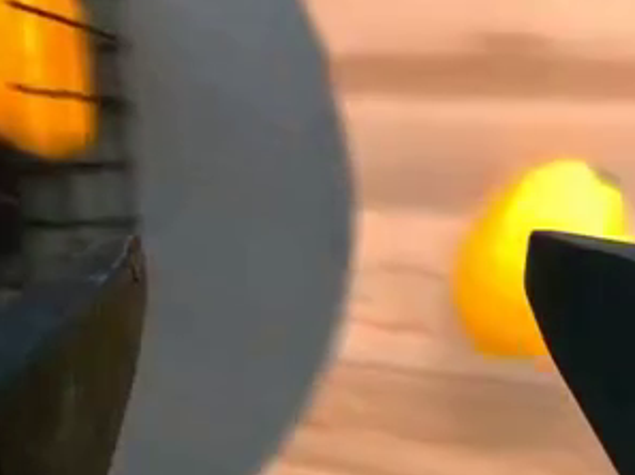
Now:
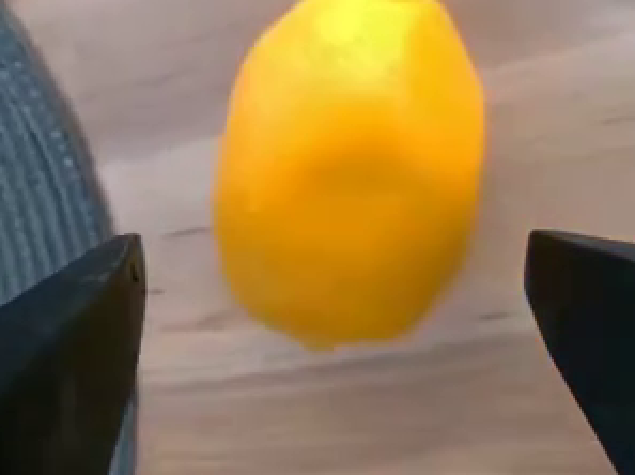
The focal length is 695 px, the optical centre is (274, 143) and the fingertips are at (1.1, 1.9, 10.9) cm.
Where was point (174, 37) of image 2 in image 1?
[442, 153]
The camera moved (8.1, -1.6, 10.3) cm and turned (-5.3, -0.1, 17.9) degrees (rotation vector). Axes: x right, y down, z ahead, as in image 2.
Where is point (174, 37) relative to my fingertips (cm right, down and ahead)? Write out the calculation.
Match in image 1: (442, 153)
Lens distortion: small
With the camera's turn undone = (442, 153) rotated by (5.3, 0.1, -17.9) degrees = (429, 37)
Disparity in x = 429 - 174 = 255 px
Pixels from centre = 429 - 274 = 155 px
Depth = (focal length * move right - pixels from centre * move ahead) / disparity = (695 * 8.1 - 155 * 10.3) / 255 = (5629.5 - 1596.5) / 255 = 4033 / 255 = 15.8 cm
Right of the camera = (x - centre x) * depth / focal length = (174 - 274) * 15.8 / 695 = -2.3 cm
Down from the camera = (y - centre y) * depth / focal length = (37 - 143) * 15.8 / 695 = -2.4 cm
From the fingertips = (right, down, depth) - fingertips = (-2.3, -2.4, 15.8) - (1.1, 1.9, 10.9) = (-3.4, -4.3, 4.9) cm
Would the fingertips close on that exact spot? no
